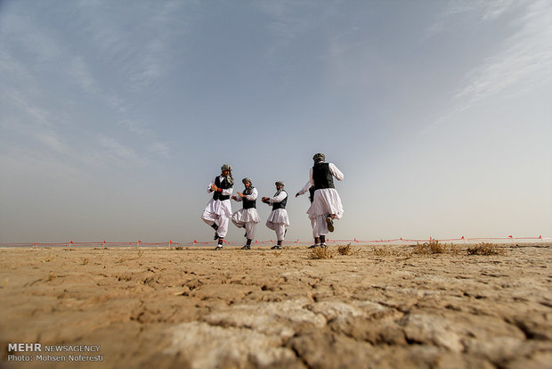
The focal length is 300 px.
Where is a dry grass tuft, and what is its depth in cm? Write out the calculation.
Position in the image: (484, 250)
Edge pixels: (467, 250), (503, 250)
Size in the image = 503 - 467 = 36 px
Real size ≈ 45.8 cm
Depth = focal length · real size / size in the image = 300 · 45.8 / 36 = 381.7 cm
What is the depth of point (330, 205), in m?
5.647
